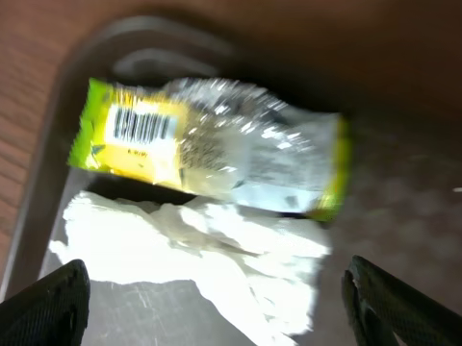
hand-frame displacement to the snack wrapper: 0.00m left, 0.03m up, 0.06m forward
